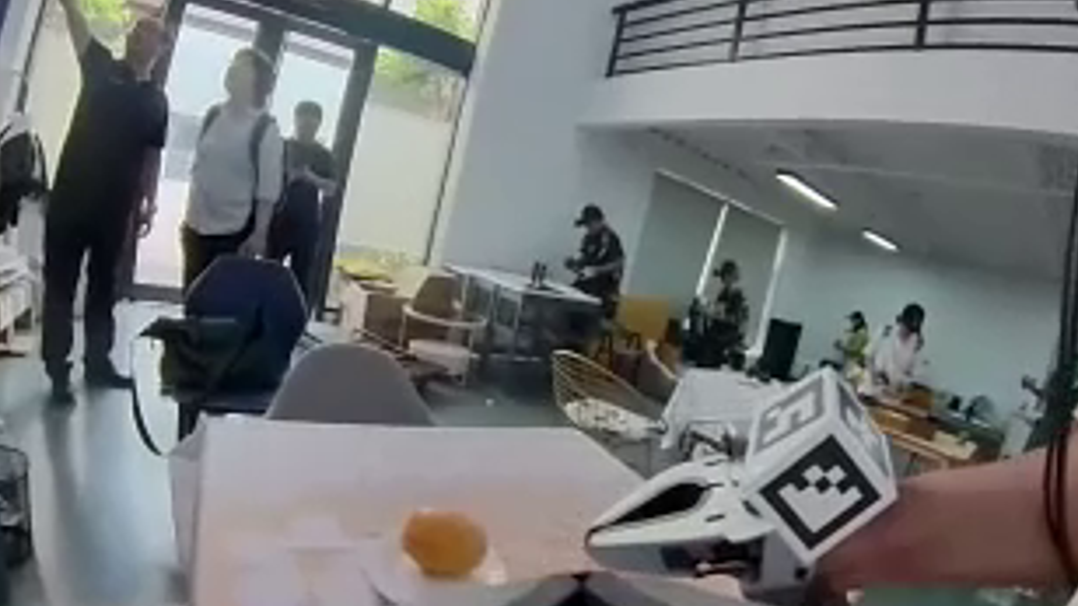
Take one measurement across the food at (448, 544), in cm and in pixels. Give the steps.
True span ≈ 9.4 cm
Edges: (400, 544), (488, 544)
Apparent span = 488 − 400 = 88 px
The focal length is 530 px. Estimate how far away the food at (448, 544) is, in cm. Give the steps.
Distance = focal length × true span / apparent span = 530 × 9.4 / 88 = 56.6 cm
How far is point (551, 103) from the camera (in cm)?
489.1
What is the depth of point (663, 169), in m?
5.929
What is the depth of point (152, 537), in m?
1.358
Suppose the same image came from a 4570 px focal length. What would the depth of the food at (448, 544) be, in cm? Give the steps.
Distance = focal length × true span / apparent span = 4570 × 9.4 / 88 = 488.2 cm
